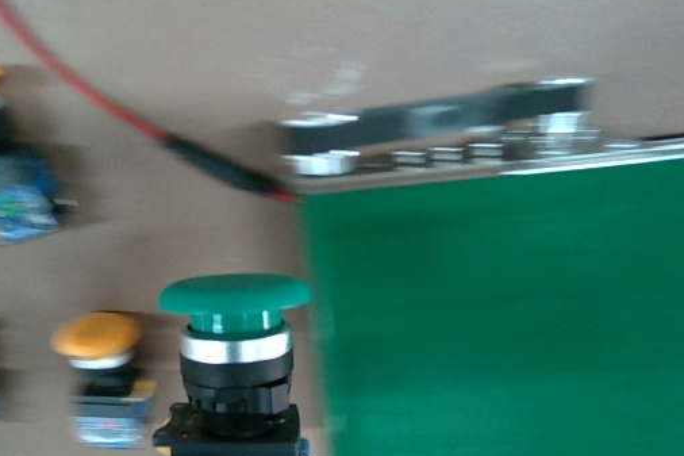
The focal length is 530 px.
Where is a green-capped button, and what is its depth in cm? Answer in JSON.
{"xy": [222, 302], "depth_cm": 12.9}
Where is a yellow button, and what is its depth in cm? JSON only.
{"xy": [102, 334], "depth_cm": 28.5}
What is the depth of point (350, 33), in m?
0.235
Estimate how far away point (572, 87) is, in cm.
20.7
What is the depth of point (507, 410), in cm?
23.8
